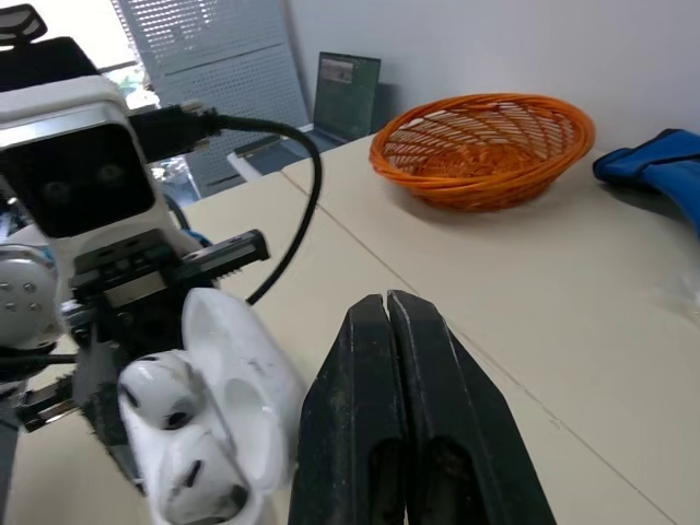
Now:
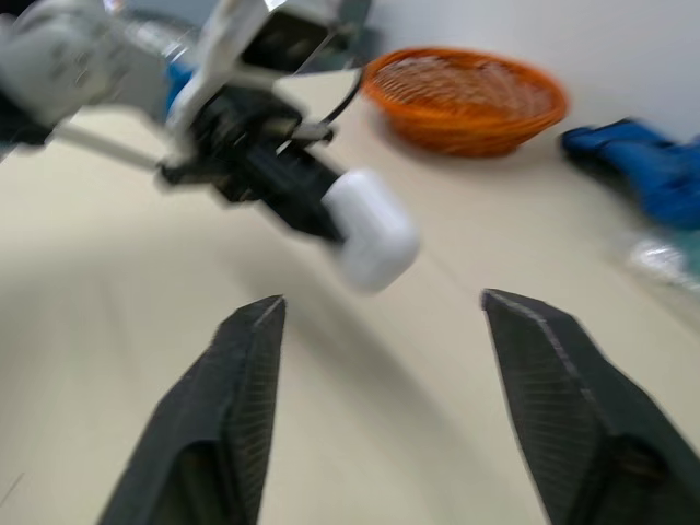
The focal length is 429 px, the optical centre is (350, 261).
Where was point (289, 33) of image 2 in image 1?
moved
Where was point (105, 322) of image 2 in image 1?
hidden
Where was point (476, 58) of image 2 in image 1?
[485, 102]
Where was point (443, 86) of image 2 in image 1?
[457, 137]
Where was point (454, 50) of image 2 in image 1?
[462, 98]
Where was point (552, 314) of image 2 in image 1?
on the gripper
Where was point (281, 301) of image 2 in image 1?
on the gripper
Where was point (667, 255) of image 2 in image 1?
out of view
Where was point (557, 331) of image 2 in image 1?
on the gripper
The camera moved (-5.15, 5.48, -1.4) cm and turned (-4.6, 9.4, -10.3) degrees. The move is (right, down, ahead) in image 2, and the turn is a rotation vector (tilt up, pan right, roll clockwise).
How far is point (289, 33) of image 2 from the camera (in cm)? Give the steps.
In image 1: it moved, so can't triangulate
Depth ≈ 21.5 cm
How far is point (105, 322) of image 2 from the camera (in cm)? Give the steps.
In image 1: hidden, so can't triangulate
Depth ≈ 29.9 cm
